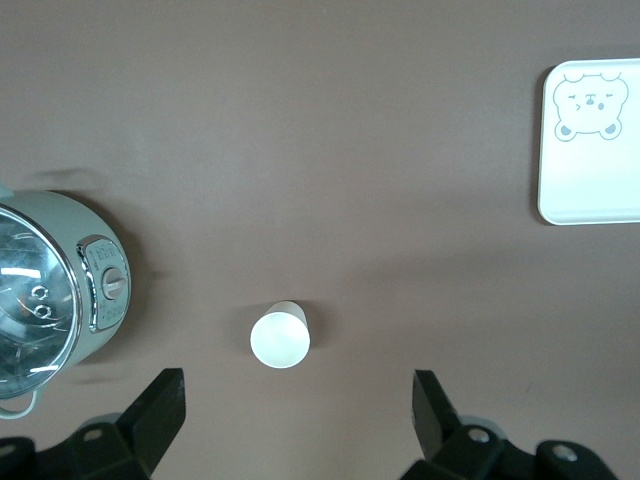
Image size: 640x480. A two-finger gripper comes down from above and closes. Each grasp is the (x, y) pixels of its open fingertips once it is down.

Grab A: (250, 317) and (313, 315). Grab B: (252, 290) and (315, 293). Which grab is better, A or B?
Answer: A

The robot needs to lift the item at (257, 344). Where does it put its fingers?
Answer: [[250, 322], [314, 340]]

